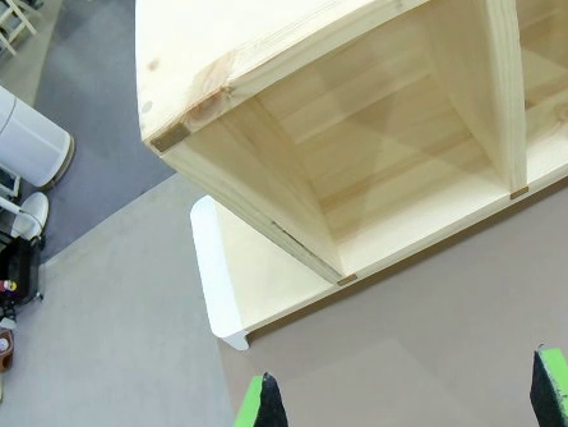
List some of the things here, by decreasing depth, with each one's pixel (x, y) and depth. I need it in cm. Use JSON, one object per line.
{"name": "wooden shelf", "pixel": [249, 281], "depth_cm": 50.9}
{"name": "wooden shelf", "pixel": [403, 170], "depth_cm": 46.7}

